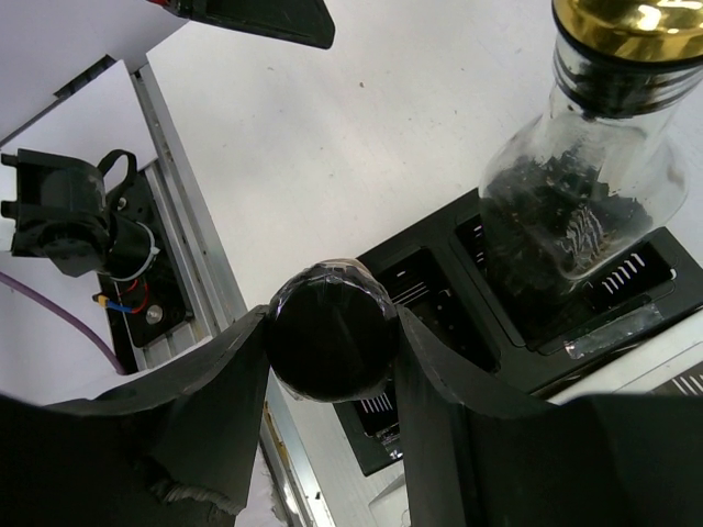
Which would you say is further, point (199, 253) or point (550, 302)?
point (199, 253)

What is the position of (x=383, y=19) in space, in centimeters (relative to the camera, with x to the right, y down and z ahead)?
(3.4, -27.1, 46.1)

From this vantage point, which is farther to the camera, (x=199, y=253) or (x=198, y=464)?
(x=199, y=253)

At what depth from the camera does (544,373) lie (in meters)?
0.203

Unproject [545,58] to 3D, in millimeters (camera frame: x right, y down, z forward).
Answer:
(177, -194, 390)

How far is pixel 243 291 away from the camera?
0.419 meters

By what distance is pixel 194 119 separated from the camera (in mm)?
507

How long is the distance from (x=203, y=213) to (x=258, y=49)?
8.17 inches

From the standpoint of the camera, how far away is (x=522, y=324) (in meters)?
0.212

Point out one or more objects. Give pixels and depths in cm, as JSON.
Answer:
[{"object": "gold-necked bottle", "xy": [577, 177], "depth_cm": 11.7}]

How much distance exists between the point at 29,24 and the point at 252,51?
27.4 cm

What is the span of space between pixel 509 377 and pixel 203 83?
19.31 inches

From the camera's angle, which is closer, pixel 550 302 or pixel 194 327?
pixel 550 302

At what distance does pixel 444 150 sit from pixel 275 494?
33.4 cm

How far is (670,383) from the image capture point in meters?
0.187

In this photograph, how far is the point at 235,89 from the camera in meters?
0.500

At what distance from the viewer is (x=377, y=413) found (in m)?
0.222

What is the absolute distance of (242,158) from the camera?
0.467 metres
